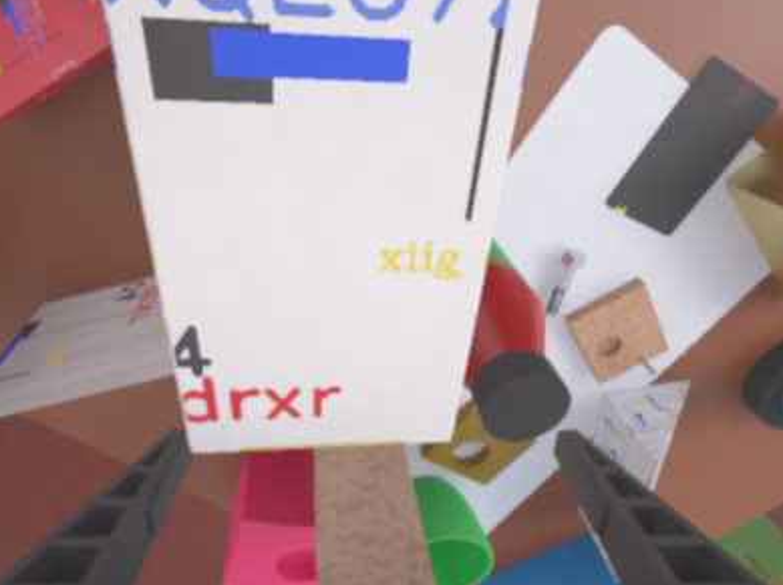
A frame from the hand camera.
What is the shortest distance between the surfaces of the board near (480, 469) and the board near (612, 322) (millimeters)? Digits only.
63

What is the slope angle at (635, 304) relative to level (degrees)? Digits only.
1

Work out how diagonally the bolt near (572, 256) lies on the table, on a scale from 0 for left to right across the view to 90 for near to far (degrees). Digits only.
79

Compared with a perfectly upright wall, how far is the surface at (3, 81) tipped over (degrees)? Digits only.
55

